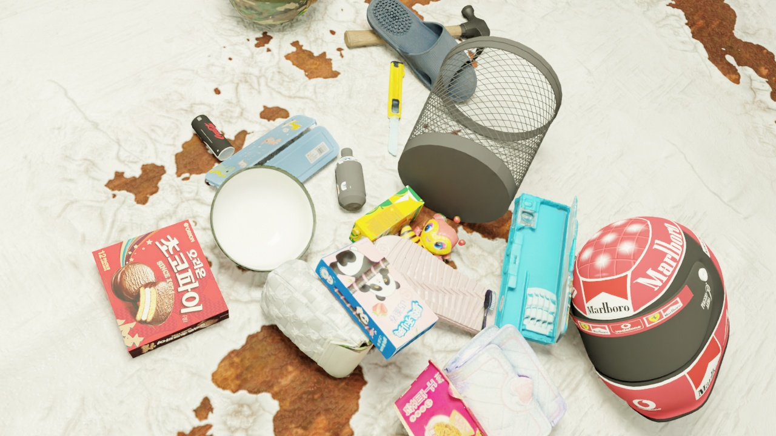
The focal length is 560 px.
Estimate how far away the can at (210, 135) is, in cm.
90.7
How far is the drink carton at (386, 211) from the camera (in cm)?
88.7
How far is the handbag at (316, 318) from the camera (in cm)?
77.4
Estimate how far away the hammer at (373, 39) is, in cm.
112.7
